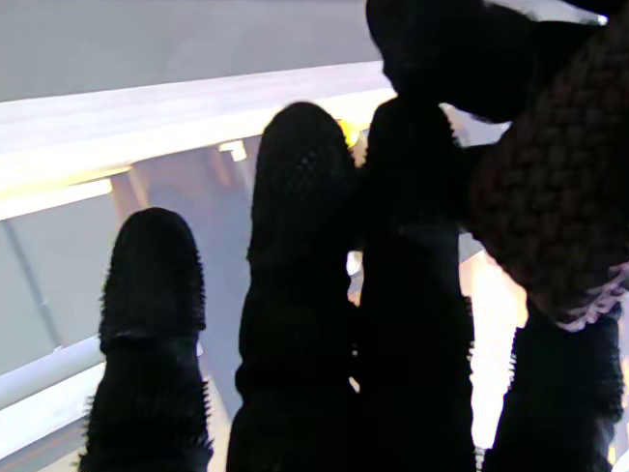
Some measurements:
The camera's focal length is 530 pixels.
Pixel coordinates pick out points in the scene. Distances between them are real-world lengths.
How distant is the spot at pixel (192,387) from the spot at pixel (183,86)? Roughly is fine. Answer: 0.36 meters
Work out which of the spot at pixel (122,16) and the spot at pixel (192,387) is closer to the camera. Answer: The nearer one is the spot at pixel (192,387).
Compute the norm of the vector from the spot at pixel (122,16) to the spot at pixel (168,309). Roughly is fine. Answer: Somewhere around 0.36 meters.
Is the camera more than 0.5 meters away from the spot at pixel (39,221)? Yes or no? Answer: no
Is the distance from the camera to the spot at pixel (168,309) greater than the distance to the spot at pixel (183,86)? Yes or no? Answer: no
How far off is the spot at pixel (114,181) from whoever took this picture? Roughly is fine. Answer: I'd say 0.38 meters.
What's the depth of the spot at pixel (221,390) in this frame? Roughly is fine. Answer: About 0.41 meters from the camera.
